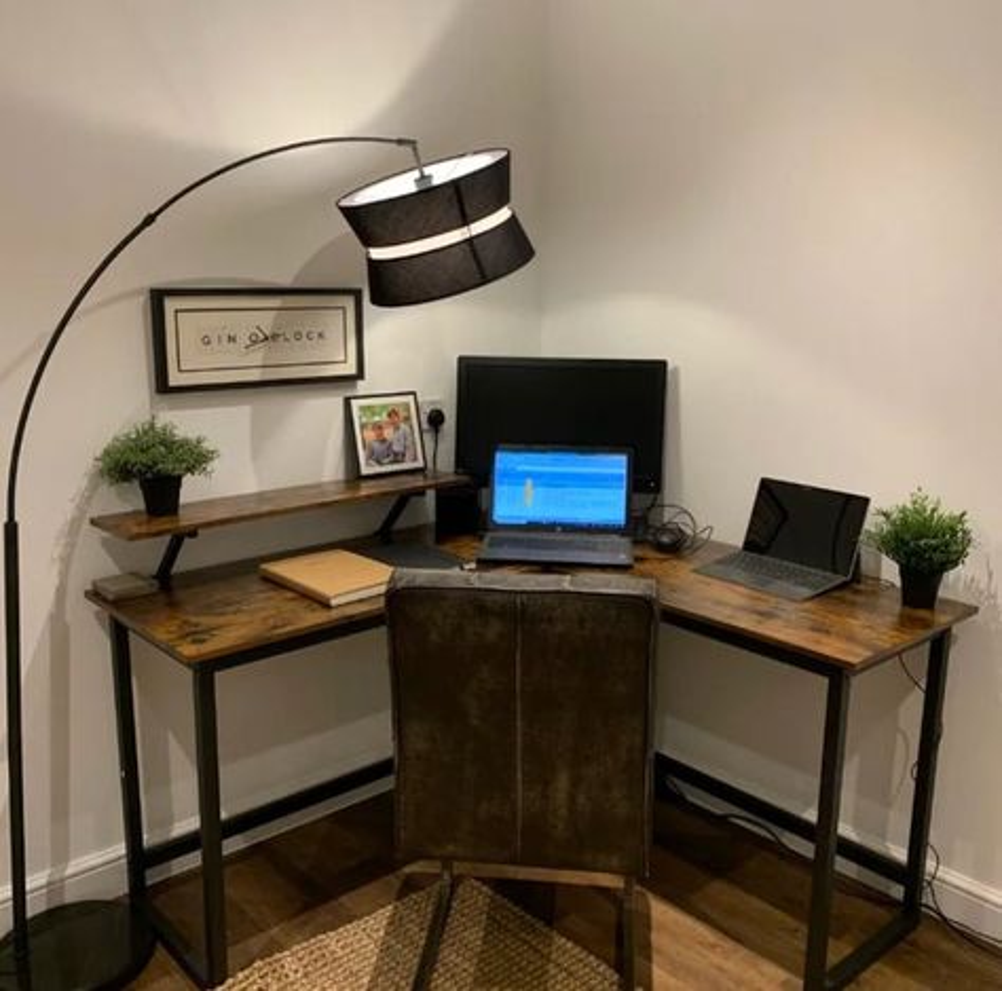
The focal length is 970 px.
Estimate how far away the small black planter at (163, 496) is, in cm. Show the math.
Opposite edges: (138, 485), (182, 485)
Physical span: about 10.0 cm
Apparent span = 182 - 138 = 44 px
Distance = focal length * physical span / apparent span = 970 * 10.0 / 44 = 220.5 cm
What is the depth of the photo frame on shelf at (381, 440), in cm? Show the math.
Opposite edges: (380, 393), (391, 474)
Physical span: about 23.0 cm
Apparent span = sqrt((391 - 380)^2 + (474 - 393)^2) = 82 px
Distance = focal length * physical span / apparent span = 970 * 23.0 / 82 = 272.1 cm
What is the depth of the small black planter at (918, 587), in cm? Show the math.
Opposite edges: (898, 575), (944, 575)
Physical span: about 9.9 cm
Apparent span = 944 - 898 = 46 px
Distance = focal length * physical span / apparent span = 970 * 9.9 / 46 = 208.8 cm
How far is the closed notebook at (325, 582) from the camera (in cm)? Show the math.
Opposite edges: (260, 566), (392, 571)
Physical span: about 31.6 cm
Apparent span = sqrt((392 - 260)^2 + (571 - 566)^2) = 132 px
Distance = focal length * physical span / apparent span = 970 * 31.6 / 132 = 232.2 cm
